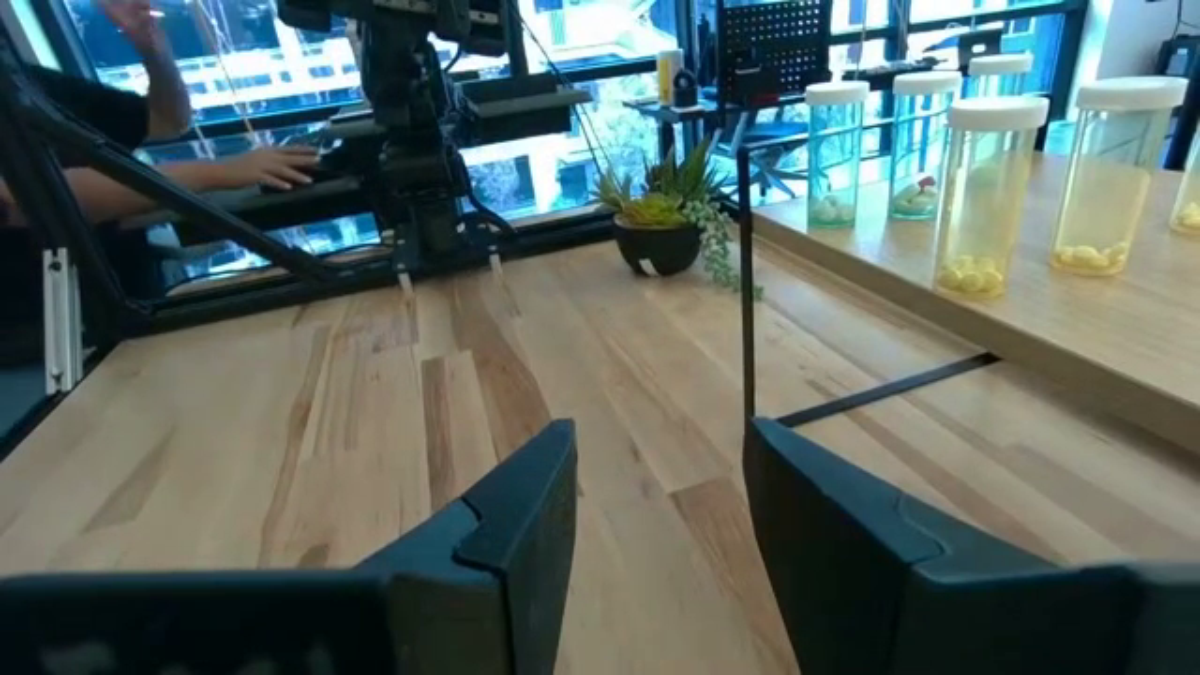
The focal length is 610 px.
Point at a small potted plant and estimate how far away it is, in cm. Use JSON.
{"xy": [672, 224], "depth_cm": 61.7}
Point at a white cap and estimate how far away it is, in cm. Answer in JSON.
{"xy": [989, 113], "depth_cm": 17.9}
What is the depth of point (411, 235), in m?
0.74
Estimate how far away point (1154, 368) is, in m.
0.16
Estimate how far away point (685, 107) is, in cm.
245.6
